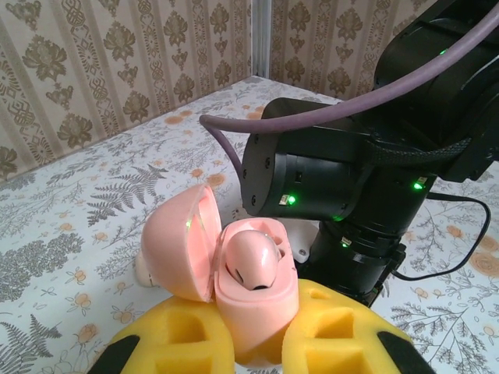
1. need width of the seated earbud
About 13 mm.
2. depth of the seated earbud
Depth: 68 mm.
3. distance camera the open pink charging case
Approximately 65 mm.
